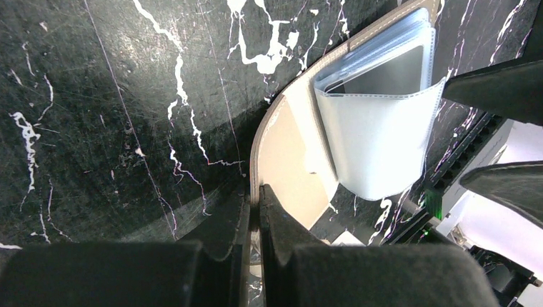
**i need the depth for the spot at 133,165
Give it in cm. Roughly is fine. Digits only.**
11

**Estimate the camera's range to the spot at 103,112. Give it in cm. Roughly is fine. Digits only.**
10

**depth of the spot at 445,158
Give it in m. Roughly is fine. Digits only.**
0.40

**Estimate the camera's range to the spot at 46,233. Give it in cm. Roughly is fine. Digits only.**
11

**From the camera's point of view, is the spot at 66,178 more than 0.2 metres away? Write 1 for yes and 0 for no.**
0

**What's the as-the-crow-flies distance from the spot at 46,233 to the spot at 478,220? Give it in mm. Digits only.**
855

